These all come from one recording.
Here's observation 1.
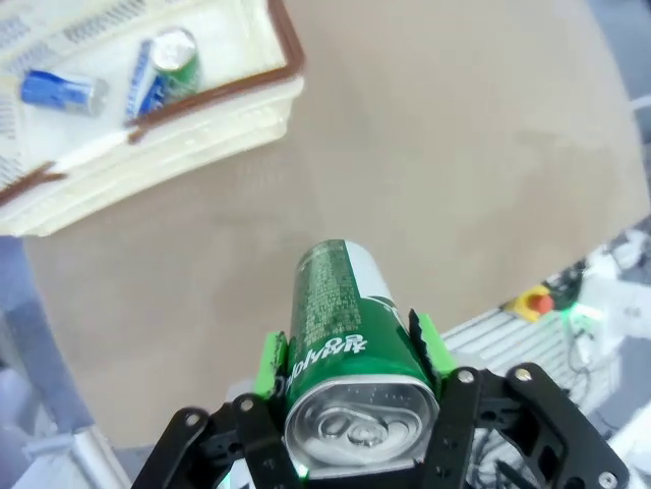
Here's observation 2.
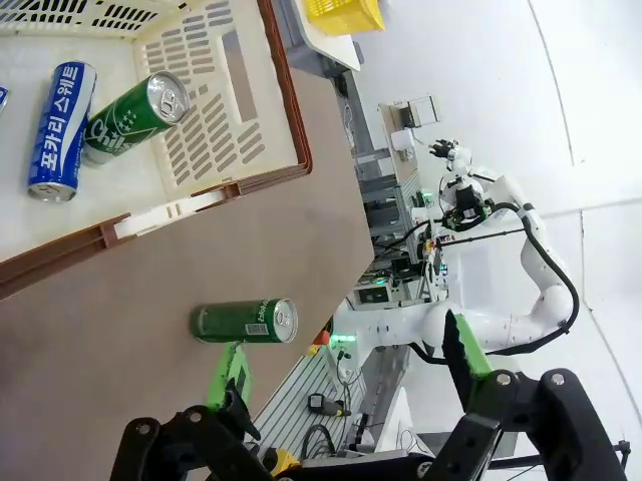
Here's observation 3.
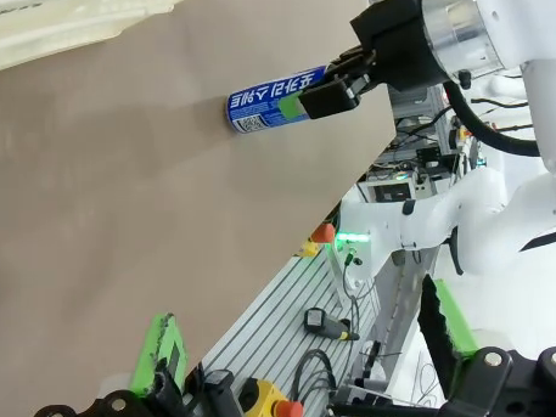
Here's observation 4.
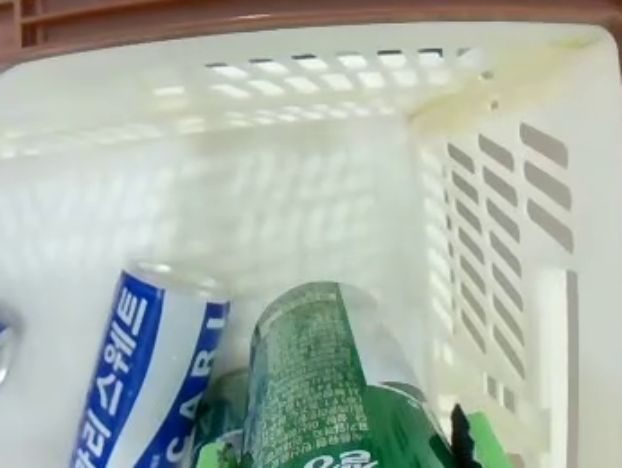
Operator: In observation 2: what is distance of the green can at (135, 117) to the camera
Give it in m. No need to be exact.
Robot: 0.27 meters
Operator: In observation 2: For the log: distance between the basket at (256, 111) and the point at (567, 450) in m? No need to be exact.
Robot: 0.37 meters
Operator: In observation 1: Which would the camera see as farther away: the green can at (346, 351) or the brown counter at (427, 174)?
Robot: The brown counter
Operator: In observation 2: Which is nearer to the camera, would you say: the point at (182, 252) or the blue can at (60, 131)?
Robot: The blue can at (60, 131)
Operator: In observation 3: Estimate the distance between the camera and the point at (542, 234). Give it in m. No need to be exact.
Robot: 0.78 meters
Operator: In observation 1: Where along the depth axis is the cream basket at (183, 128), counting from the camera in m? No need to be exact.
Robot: 0.29 meters
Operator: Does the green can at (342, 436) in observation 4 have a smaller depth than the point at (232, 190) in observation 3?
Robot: Yes
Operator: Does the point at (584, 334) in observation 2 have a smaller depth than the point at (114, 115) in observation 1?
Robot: No
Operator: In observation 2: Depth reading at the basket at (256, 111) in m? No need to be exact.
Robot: 0.35 meters
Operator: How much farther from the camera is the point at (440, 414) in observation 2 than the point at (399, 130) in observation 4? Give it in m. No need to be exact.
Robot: 2.83 meters
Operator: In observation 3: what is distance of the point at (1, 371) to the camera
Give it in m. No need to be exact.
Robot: 0.27 meters
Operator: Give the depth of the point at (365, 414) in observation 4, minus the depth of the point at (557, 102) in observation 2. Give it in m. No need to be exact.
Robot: -2.85 meters
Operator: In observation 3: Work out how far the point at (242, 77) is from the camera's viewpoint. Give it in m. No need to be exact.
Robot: 0.54 meters
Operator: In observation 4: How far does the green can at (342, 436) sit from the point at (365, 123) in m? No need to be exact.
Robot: 0.21 meters
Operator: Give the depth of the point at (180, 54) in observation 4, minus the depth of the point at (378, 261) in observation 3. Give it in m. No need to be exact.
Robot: -0.88 meters
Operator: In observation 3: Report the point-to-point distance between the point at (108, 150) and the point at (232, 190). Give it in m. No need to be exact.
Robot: 0.18 meters
